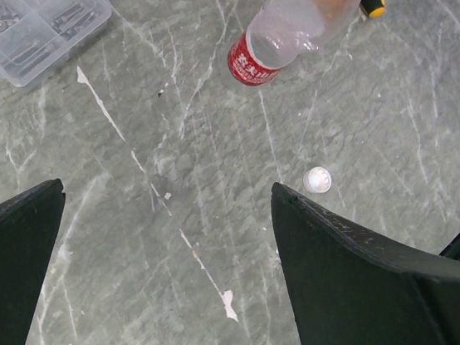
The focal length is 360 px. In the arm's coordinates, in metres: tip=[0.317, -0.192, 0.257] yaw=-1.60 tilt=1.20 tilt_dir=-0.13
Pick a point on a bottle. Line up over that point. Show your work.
Bottle: at (307, 12)
Spot straight below the gripper: (119, 231)
Offset right in the image ≈ 0.131 m
Offset up in the image ≈ 0.168 m
Image right, in the arm's axes = (cos(yaw), sin(yaw)) = (cos(-1.60), sin(-1.60)) = (-0.029, -1.000)
Image up, in the arm's axes = (-sin(yaw), cos(yaw)) = (1.000, -0.029)
Move = offset right × image right + offset up × image up = 0.131 × (-0.029, -1.000) + 0.168 × (1.000, -0.029) = (0.164, -0.136) m
Target = tip + move = (0.317, -0.192) + (0.164, -0.136) = (0.481, -0.328) m
Distance to move = √(0.164² + (-0.136)²) = 0.213 m
Lined up already (within 0.02 m)? 0.213 ≥ 0.02, so no
